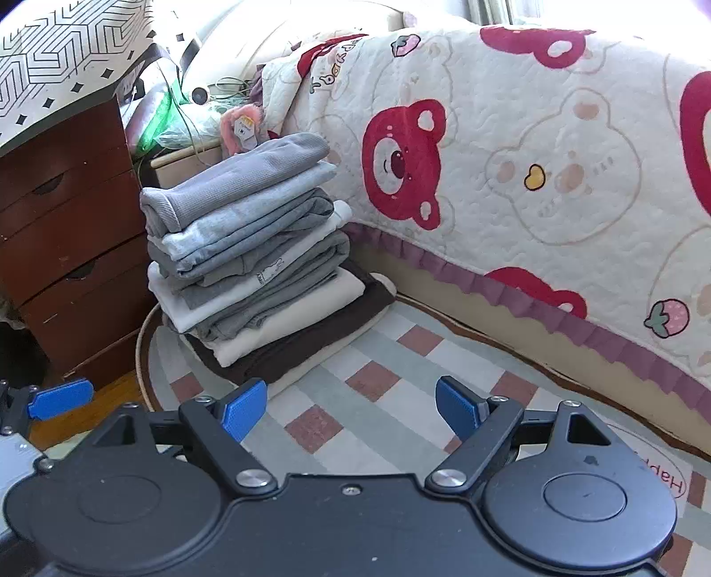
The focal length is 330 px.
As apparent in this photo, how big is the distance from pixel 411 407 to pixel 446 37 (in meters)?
0.660

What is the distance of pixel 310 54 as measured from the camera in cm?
66.7

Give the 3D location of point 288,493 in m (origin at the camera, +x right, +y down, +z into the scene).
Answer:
(-0.011, 0.034, 0.054)

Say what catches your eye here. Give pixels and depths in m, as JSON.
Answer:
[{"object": "wooden drawers", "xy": [66, 248], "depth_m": 0.460}, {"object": "checked rug", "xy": [400, 399], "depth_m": 0.524}]

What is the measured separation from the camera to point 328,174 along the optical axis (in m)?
0.456

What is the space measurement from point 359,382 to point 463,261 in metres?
0.282

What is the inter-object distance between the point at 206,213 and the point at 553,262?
0.488 metres

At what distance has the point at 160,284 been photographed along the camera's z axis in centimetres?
44.5

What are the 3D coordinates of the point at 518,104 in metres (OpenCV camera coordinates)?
(0.250, -0.305, 0.380)

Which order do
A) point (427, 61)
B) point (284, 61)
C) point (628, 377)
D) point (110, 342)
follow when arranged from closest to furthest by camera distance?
point (628, 377), point (427, 61), point (110, 342), point (284, 61)

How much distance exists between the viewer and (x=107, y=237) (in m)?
0.521

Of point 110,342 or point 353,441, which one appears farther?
point 110,342

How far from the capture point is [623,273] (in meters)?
0.347

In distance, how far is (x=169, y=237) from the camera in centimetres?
33.6

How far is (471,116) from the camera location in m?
0.448

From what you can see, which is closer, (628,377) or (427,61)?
(628,377)

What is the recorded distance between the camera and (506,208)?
0.461 m

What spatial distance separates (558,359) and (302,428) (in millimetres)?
448
